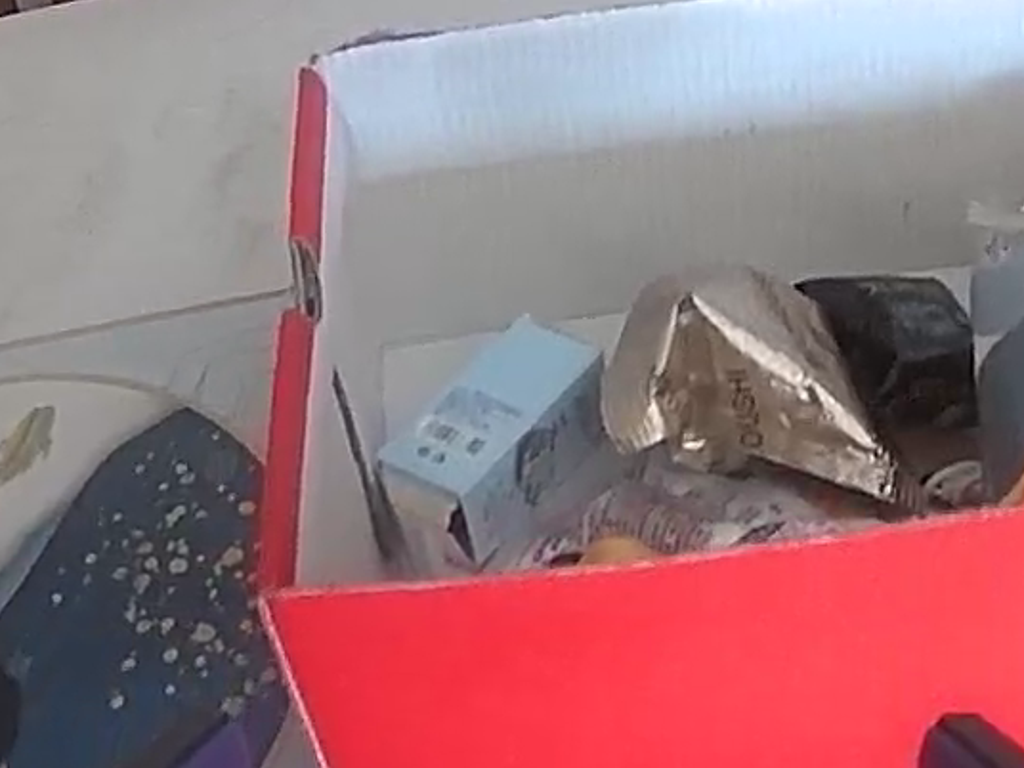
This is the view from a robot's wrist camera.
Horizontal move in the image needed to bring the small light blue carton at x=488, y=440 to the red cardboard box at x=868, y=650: right.
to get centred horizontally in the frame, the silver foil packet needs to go left.
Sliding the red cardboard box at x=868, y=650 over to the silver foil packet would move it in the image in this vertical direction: up.
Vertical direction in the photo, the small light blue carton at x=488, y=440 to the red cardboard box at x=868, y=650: down.
